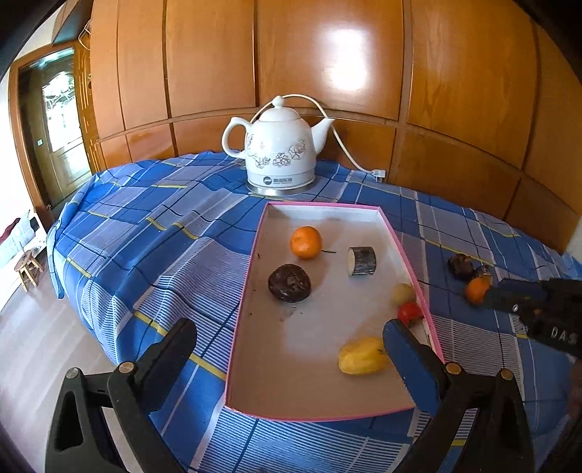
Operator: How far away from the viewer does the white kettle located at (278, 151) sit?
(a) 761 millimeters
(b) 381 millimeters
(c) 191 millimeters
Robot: b
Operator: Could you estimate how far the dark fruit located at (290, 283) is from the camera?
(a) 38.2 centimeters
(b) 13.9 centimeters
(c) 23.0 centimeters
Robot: c
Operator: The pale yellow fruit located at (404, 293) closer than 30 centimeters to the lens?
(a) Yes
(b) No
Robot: a
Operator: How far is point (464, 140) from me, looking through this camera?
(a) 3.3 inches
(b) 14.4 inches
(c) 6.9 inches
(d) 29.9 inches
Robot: b
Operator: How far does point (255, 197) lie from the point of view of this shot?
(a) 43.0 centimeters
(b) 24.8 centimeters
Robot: a
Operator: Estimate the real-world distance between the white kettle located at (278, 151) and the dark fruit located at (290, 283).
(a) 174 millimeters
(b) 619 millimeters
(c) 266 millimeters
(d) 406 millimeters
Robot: c
